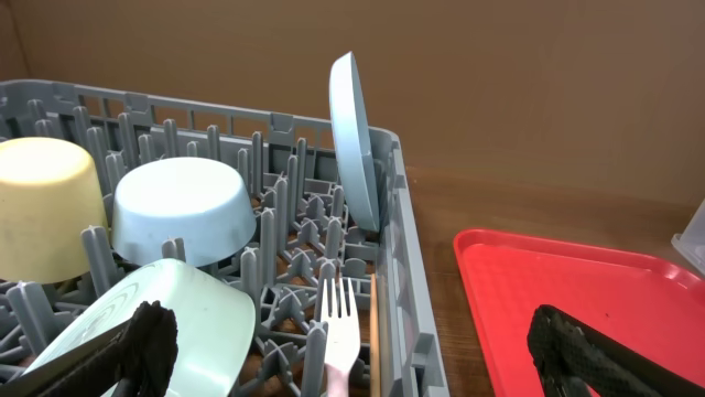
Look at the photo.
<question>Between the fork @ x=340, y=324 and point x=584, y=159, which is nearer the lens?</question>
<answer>fork @ x=340, y=324</answer>
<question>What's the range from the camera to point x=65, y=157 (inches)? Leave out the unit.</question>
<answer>9</answer>
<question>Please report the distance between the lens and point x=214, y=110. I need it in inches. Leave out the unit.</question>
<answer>18</answer>
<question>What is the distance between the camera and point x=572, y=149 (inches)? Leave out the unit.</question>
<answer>24</answer>
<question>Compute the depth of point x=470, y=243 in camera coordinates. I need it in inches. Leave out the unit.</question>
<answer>17</answer>
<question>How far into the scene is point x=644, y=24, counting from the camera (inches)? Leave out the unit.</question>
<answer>20</answer>
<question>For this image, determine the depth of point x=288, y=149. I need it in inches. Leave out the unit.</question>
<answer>19</answer>
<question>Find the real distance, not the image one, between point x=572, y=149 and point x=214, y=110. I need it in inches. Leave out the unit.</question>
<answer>22</answer>
